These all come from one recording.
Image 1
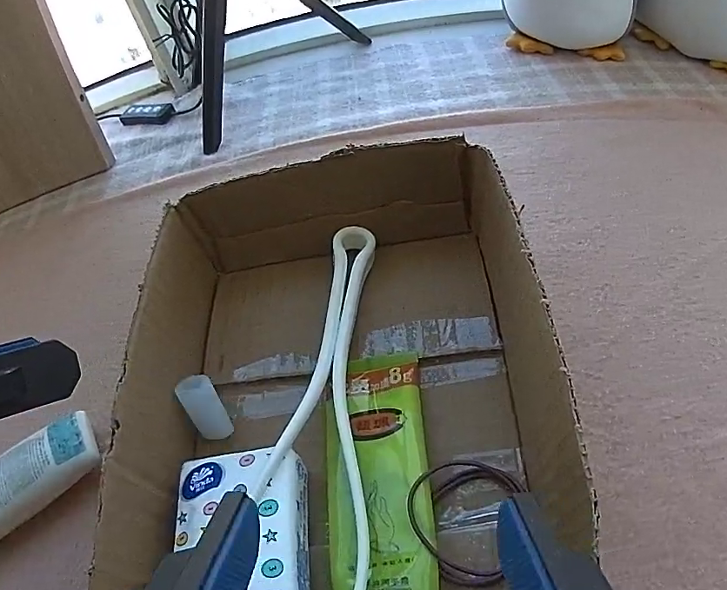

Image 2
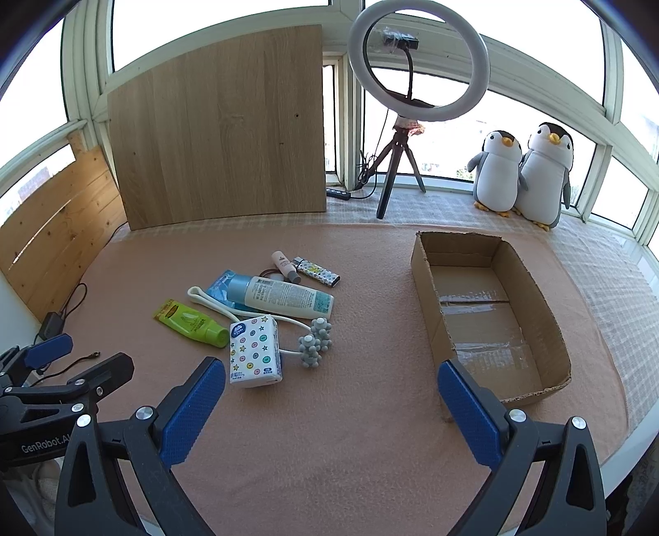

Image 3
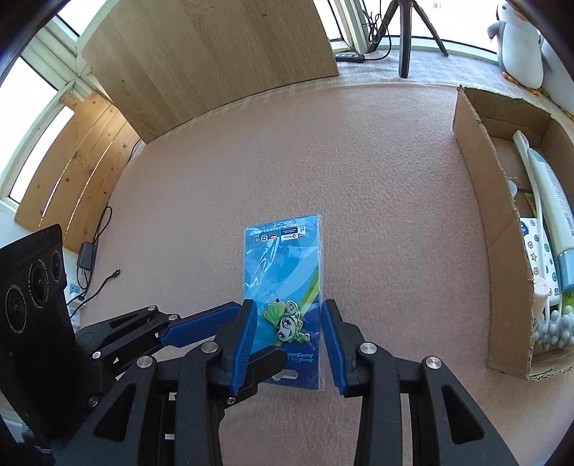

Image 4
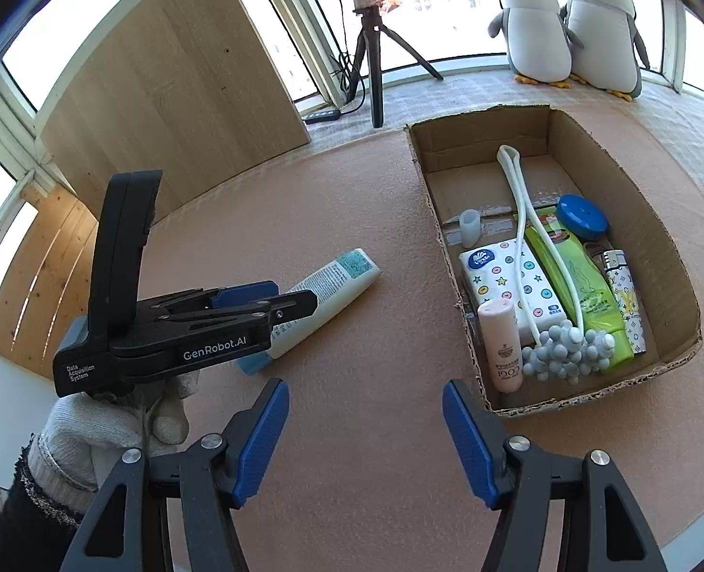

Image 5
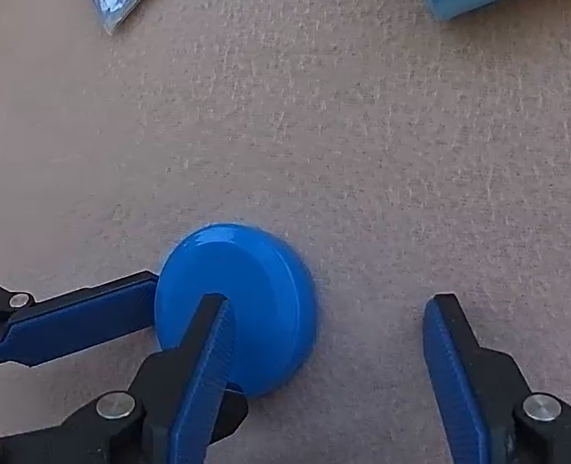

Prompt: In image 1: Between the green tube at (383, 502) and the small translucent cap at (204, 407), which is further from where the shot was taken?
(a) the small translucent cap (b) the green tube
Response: (a) the small translucent cap

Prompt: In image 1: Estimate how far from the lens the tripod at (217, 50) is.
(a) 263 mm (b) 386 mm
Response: (b) 386 mm

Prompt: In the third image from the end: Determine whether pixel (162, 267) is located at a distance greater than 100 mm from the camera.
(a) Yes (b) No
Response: (a) Yes

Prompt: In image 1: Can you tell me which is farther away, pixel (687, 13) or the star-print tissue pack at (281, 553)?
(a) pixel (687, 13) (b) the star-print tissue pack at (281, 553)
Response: (a) pixel (687, 13)

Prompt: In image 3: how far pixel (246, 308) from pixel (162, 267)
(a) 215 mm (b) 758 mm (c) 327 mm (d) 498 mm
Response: (a) 215 mm

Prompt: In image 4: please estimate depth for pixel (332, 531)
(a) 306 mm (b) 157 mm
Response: (b) 157 mm

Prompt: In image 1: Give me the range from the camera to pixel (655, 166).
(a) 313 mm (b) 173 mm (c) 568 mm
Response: (a) 313 mm

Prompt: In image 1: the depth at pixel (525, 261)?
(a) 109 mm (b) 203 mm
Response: (b) 203 mm

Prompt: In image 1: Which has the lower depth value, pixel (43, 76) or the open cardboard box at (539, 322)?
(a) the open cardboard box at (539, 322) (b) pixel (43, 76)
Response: (a) the open cardboard box at (539, 322)

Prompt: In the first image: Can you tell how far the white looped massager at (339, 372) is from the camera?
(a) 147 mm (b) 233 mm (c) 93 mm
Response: (b) 233 mm

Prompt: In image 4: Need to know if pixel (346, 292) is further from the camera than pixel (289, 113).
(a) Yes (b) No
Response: (b) No

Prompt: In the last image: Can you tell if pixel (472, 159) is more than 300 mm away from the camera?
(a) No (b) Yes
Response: (a) No

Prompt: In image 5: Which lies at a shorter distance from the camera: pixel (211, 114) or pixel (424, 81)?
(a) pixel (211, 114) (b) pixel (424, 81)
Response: (b) pixel (424, 81)

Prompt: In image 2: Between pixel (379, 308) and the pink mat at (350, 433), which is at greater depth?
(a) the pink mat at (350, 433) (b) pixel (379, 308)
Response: (b) pixel (379, 308)

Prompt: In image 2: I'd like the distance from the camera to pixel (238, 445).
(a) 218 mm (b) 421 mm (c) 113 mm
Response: (a) 218 mm

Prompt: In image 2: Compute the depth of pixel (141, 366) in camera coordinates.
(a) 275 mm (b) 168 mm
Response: (a) 275 mm

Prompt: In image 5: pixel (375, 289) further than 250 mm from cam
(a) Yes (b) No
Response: (b) No

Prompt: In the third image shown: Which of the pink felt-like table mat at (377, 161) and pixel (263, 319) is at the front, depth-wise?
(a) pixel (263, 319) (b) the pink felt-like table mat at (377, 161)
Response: (a) pixel (263, 319)

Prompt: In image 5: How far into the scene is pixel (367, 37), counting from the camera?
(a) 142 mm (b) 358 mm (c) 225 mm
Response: (a) 142 mm

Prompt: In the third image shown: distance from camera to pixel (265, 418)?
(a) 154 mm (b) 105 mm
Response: (a) 154 mm

